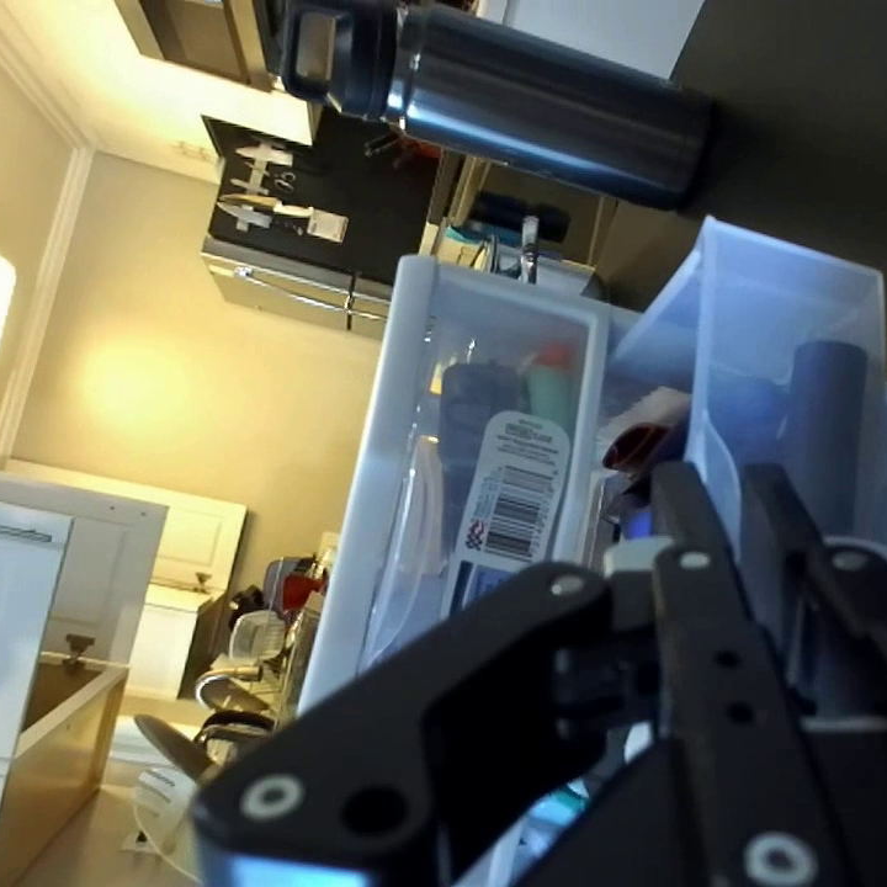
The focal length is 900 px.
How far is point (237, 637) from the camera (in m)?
3.129
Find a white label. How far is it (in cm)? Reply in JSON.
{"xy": [524, 457], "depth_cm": 29.6}
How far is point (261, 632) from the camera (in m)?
3.050
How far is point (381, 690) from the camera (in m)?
0.099
